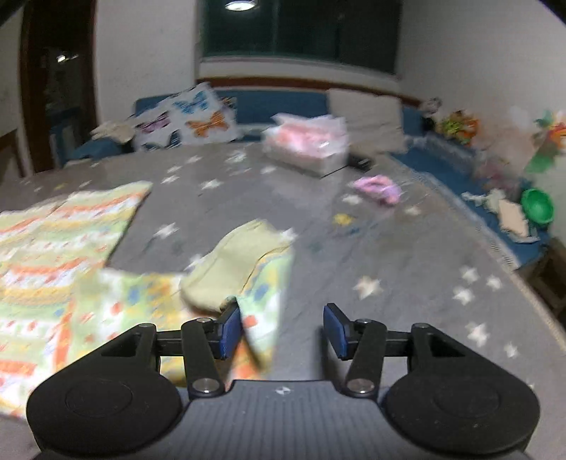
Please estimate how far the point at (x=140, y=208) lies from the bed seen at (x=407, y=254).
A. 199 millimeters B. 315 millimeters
B
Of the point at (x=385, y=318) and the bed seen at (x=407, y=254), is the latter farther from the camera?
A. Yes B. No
A
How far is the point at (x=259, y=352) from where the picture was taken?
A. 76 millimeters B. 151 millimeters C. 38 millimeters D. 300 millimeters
B
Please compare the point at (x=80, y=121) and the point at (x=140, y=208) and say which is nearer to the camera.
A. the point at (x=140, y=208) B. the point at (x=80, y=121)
A
